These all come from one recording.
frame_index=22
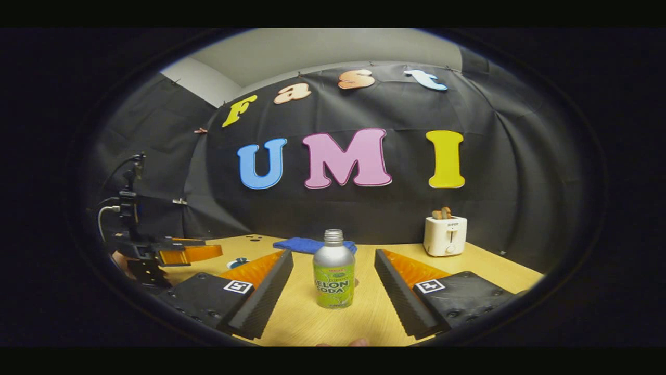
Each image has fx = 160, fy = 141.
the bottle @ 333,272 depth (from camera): 0.227 m
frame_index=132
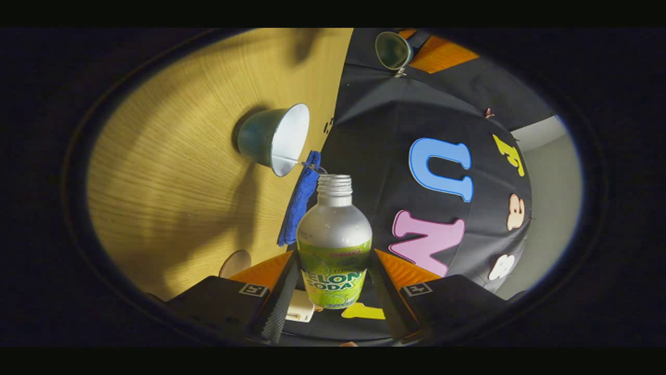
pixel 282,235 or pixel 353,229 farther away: Pixel 282,235
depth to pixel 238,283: 0.067 m
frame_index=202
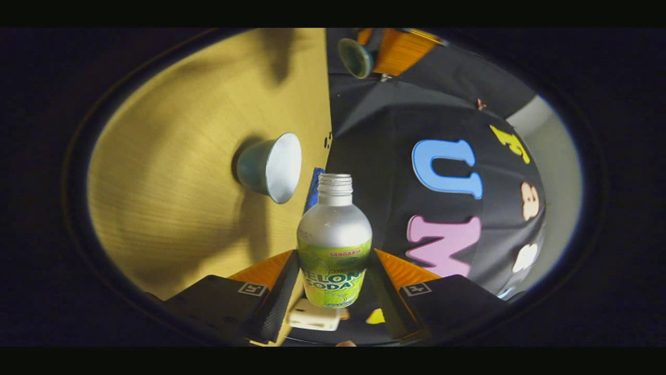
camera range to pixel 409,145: 0.623 m
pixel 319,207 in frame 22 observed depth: 0.718 m
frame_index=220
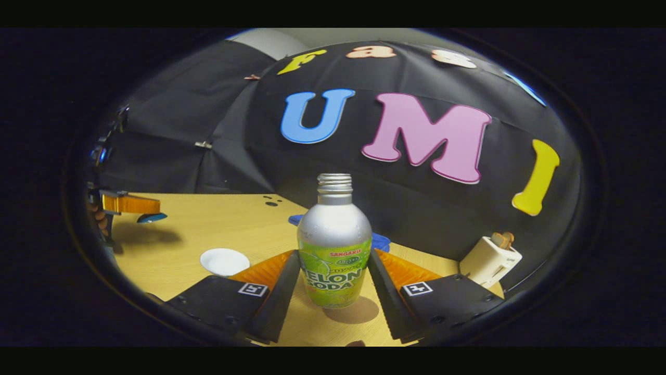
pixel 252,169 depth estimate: 0.729 m
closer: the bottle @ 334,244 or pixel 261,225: The bottle @ 334,244
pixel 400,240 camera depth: 0.526 m
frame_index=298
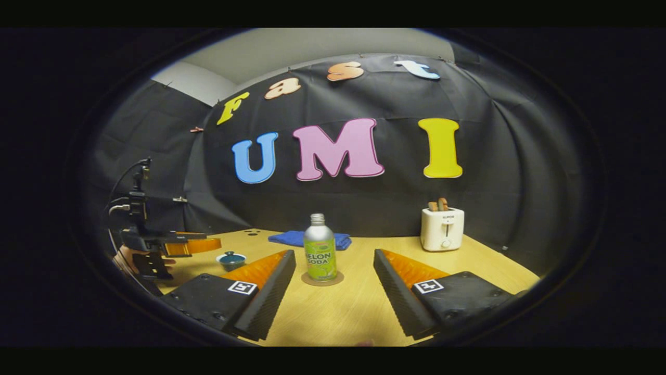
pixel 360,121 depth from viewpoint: 0.575 m
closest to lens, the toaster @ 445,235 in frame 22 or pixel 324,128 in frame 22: The toaster @ 445,235 in frame 22
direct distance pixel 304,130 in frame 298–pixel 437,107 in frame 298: 0.655 m
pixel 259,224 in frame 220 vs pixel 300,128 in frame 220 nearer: Pixel 259,224 in frame 220
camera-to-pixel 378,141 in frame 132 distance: 0.633 m
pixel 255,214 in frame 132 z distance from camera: 0.237 m
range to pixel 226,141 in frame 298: 0.678 m
